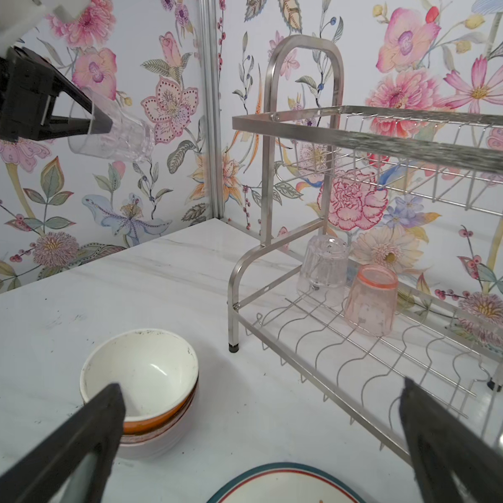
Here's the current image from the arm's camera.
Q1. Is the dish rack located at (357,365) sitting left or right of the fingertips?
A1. right

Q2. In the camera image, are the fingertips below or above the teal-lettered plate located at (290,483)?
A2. In the camera image, the fingertips are above the teal-lettered plate located at (290,483).

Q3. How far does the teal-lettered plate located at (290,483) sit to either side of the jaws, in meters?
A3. Should be 0.03 m to the right.

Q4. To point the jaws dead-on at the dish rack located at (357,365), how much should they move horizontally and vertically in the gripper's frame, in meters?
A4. Go 0.16 m to the right and 0.27 m down.

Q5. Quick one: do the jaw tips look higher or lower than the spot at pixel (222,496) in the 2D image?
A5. The jaw tips are higher in the 2D image.

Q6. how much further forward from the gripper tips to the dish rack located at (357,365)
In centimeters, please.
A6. Approximately 24 cm.

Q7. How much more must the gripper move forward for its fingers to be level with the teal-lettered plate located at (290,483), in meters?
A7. Close to 0.09 m.

